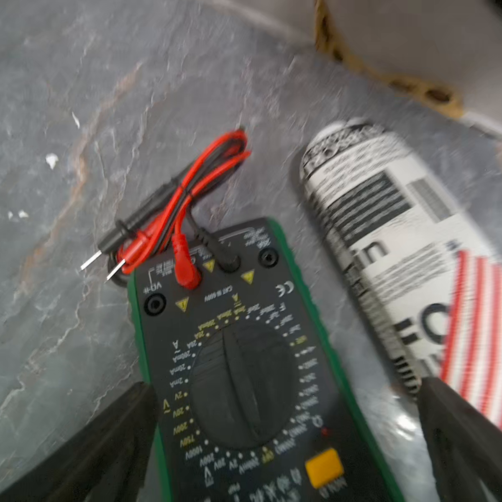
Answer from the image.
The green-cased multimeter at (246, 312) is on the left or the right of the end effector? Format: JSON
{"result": "left"}
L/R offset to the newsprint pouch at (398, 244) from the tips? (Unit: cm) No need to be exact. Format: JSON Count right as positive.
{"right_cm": 5}
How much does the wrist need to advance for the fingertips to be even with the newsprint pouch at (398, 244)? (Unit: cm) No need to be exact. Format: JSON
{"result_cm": 5}
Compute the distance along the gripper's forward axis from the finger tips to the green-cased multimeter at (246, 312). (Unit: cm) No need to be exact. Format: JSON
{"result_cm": 3}
